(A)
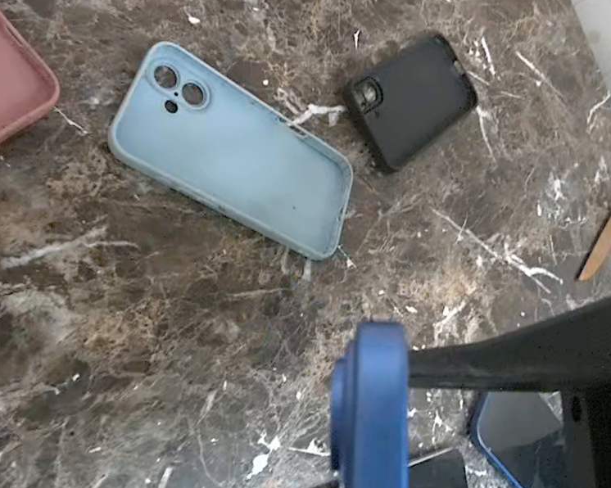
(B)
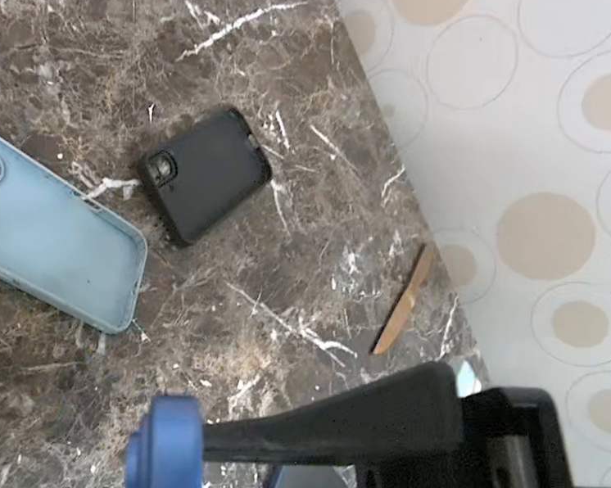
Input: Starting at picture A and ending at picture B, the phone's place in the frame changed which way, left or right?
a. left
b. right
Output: a
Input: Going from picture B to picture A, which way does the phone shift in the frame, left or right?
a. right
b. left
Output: a
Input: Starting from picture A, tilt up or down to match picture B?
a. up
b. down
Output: a
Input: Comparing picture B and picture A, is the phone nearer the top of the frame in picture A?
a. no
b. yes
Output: b
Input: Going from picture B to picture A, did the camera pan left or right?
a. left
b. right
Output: a
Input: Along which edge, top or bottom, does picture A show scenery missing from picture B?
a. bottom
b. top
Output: a
